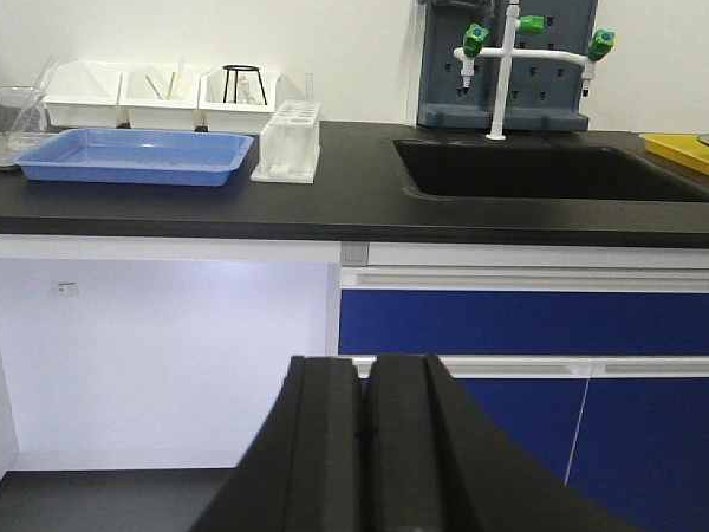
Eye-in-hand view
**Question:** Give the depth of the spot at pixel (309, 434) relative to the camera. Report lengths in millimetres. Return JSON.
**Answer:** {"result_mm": 92}

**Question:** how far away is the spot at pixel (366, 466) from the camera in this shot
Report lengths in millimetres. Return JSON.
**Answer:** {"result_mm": 88}

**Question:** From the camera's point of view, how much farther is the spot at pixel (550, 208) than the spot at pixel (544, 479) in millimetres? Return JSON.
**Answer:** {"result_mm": 786}

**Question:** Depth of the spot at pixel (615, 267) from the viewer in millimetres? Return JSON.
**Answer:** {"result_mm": 838}

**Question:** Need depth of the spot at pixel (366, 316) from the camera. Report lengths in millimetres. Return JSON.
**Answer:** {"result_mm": 845}

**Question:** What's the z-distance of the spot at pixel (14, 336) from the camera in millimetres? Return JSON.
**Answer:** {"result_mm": 1216}

